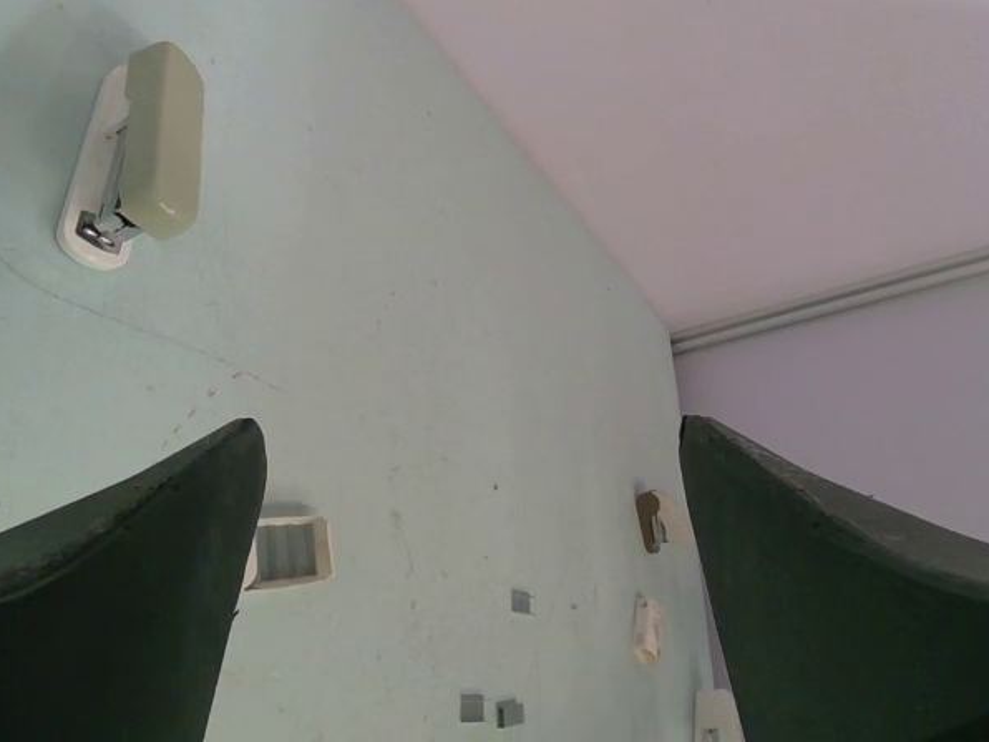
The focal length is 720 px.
Input: What would the beige stapler near column 135, row 186 measure tip to tip? Measure in mm.
Output: It comes to about 102 mm.
Input: What's the camera's distance to the beige stapler near column 135, row 186? Measure in mm.
Output: The depth is 276 mm.
